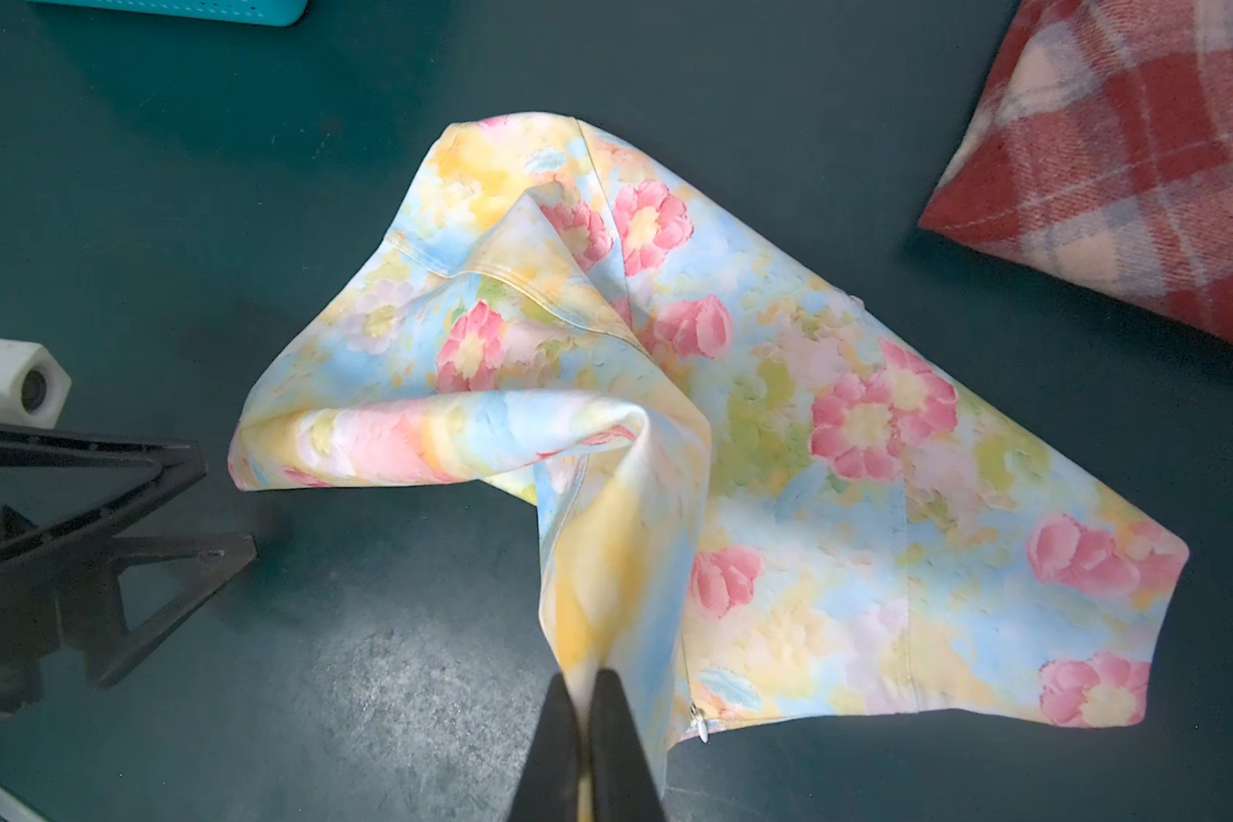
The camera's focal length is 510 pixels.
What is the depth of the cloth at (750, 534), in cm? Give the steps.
True size ≈ 37.1 cm
Edge pixels: (364, 265), (1011, 715)
Apparent size = √((1011 - 364)² + (715 - 265)²) = 788 px
Depth = focal length · true size / apparent size = 510 · 37.1 / 788 = 24.0 cm
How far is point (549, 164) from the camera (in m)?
0.282
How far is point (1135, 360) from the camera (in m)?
0.244
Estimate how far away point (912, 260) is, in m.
0.269
